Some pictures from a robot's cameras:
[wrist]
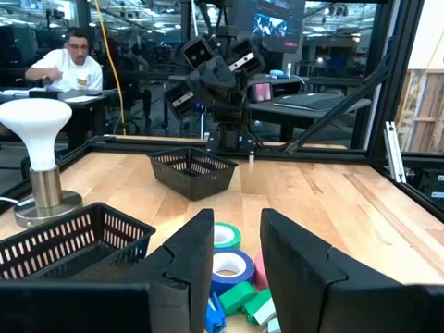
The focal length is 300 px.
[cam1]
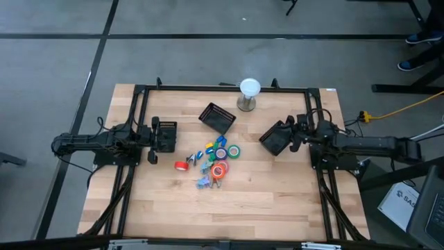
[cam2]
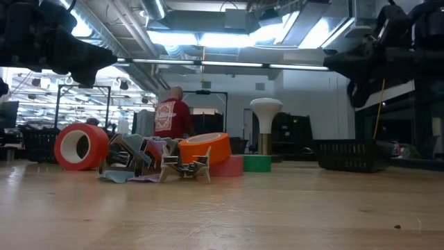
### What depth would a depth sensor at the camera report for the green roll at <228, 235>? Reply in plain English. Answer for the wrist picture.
Depth: 40cm.

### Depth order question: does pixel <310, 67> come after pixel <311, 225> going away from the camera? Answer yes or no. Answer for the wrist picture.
yes

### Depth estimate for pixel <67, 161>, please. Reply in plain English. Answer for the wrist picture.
Close to 68cm.

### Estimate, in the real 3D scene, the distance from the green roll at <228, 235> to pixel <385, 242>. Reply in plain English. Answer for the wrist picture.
Somewhere around 24cm.

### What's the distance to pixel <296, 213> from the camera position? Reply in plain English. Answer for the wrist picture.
About 52cm from the camera.

